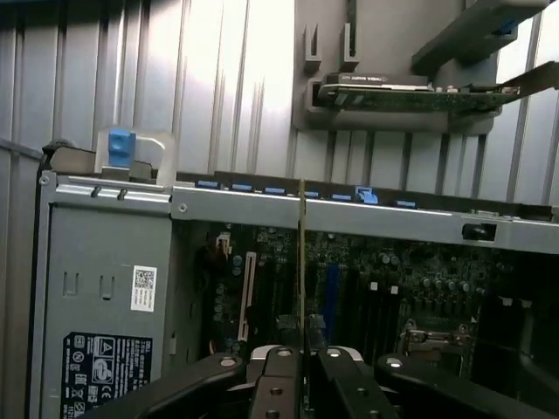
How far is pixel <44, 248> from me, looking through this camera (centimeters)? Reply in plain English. The distance from the camera to pixel <44, 248> is 18.8 centimeters.
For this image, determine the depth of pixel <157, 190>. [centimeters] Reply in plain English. The camera sees pixel <157, 190> at a depth of 19.0 centimeters.
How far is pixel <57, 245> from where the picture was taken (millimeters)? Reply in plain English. In this image, the depth of pixel <57, 245> is roughly 190 millimeters.
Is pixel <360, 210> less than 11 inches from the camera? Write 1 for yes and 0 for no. 1
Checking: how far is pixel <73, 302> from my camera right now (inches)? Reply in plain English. Pixel <73, 302> appears at a camera distance of 7.6 inches.
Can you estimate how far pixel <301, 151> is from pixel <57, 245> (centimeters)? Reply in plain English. Taking depth into account, pixel <57, 245> and pixel <301, 151> are 23.4 centimeters apart.
